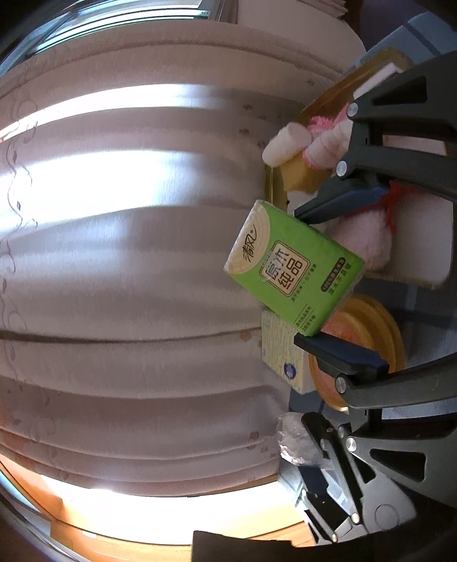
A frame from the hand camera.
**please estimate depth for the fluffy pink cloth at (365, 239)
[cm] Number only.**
13.8

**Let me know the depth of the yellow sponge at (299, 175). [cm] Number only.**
24.3

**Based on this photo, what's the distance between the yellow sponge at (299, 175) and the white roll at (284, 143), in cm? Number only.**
4.6

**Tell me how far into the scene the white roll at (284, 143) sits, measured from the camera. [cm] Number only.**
21.8

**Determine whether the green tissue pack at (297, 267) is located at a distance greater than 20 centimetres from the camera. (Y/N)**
N.

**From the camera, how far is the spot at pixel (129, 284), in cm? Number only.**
27.0

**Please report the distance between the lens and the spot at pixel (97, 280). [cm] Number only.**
25.0

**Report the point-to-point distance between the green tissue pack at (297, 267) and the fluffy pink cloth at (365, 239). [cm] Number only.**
7.8

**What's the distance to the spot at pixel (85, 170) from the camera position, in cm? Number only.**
23.4

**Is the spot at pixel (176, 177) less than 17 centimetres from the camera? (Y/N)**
N.

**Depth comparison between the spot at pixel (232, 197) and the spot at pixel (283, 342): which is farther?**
spot at pixel (232, 197)

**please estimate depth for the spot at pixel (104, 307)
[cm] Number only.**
25.8

